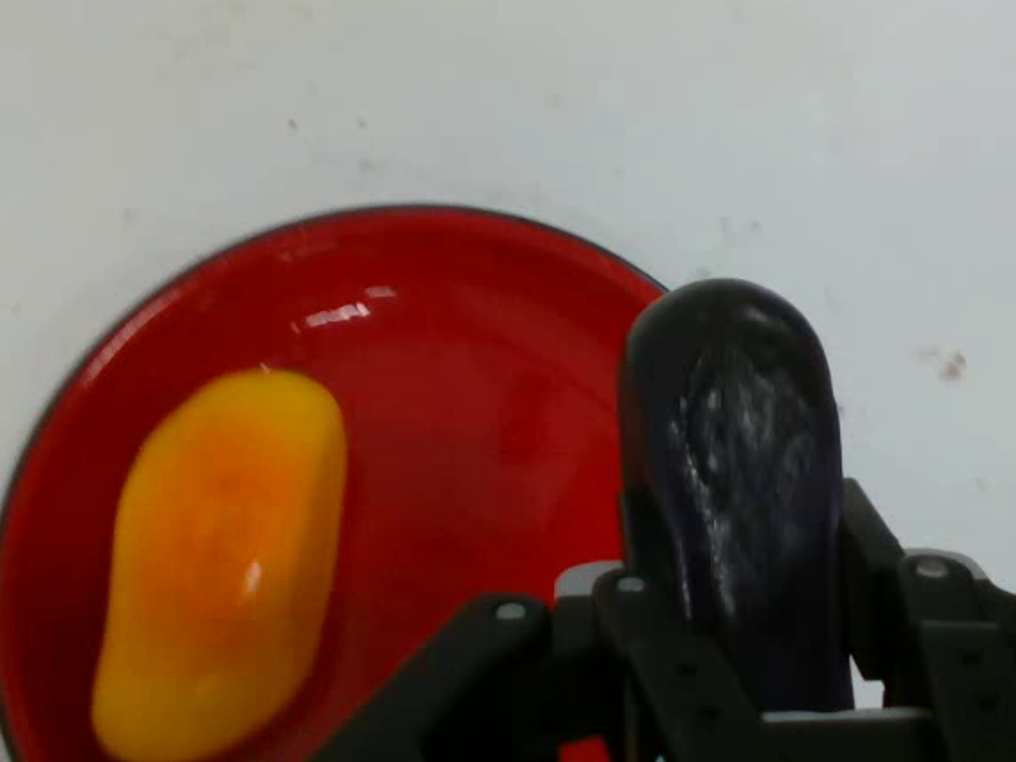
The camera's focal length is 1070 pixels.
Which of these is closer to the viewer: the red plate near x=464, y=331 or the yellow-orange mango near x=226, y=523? The closer one is the yellow-orange mango.
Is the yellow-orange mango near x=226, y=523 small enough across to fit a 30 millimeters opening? No
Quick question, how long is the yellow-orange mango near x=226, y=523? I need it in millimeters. It comes to about 115 millimeters.
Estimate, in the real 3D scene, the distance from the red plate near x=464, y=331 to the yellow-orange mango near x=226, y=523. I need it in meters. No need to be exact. Close to 0.11 meters.
